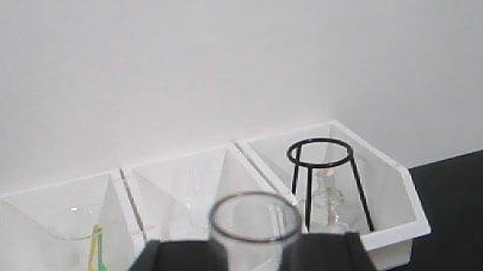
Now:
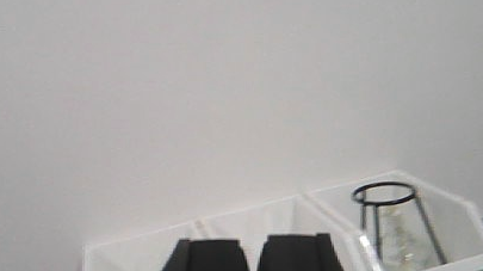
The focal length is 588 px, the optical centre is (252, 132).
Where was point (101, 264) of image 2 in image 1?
[10, 215]
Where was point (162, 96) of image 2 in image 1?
[80, 32]
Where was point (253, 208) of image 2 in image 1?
[180, 157]
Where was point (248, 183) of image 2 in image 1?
[176, 130]
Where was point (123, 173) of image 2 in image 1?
[34, 117]
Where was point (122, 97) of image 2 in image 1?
[32, 32]
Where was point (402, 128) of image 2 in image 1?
[343, 76]
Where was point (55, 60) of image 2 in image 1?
out of view
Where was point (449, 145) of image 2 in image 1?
[388, 95]
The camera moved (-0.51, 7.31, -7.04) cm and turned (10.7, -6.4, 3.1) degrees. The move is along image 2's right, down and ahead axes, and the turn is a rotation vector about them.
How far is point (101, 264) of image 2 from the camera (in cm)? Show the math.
Match in image 1: (10, 215)
Lens distortion: small
Without the rotation = (10, 215) rotated by (-10.7, 6.4, -3.1) degrees = (82, 337)
Shift in y = 337 - 264 = 73 px
Pixels from centre = 337 - 132 = 205 px
Depth = (focal length · move down - pixels from centre · move ahead) / shift = (588 · 7.31 - 205 · (-7.04)) / 73 = (4298.28 - (-1443.2)) / 73 = 5741.48 / 73 = 78.7 cm
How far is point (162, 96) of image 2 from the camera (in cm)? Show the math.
Match in image 1: (80, 32)
Lens distortion: small
Without the rotation = (80, 32) rotated by (-10.7, 6.4, -3.1) degrees = (149, 151)
Shift in y = 151 - 96 = 55 px
Pixels from centre = 151 - 132 = 19 px
Depth = (focal length · move down - pixels from centre · move ahead) / shift = (588 · 7.31 - 19 · (-7.04)) / 55 = (4298.28 - (-133.76)) / 55 = 4432.04 / 55 = 80.6 cm
